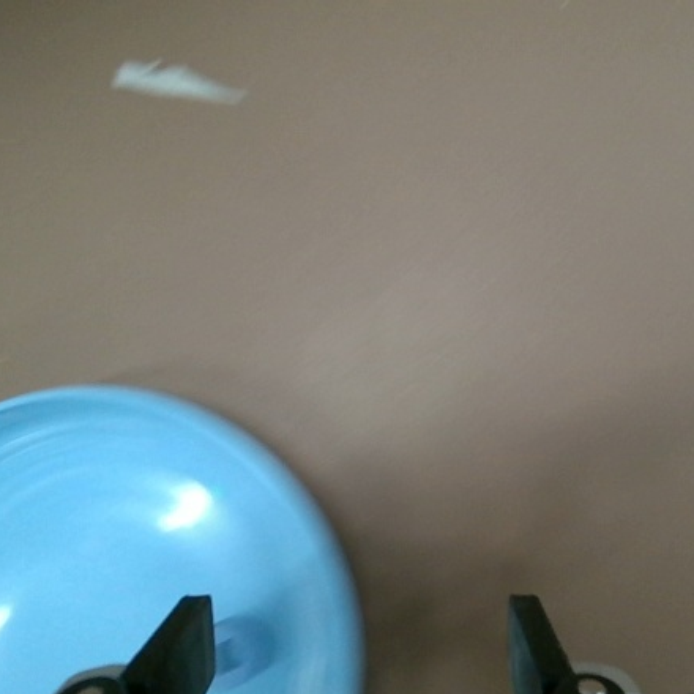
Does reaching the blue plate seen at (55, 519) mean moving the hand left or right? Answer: left
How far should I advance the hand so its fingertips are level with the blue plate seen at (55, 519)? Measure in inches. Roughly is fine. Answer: approximately 3 in
